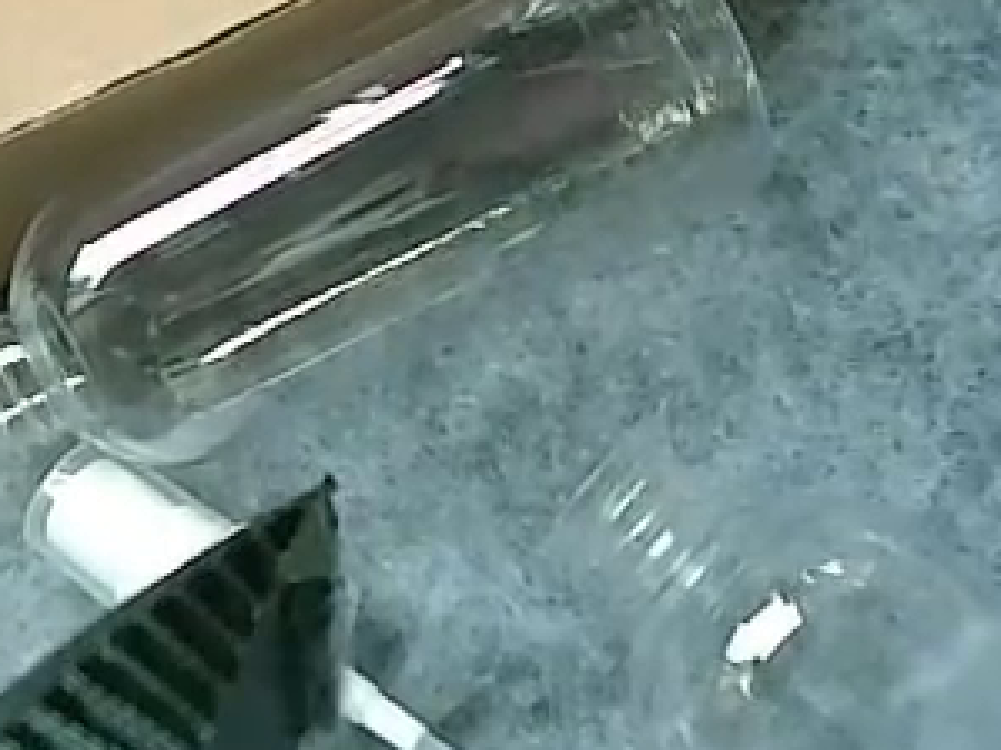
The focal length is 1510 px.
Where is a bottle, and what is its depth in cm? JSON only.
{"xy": [172, 296], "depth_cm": 18.7}
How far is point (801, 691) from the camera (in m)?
0.19
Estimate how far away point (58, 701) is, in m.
0.10
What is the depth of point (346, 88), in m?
0.19
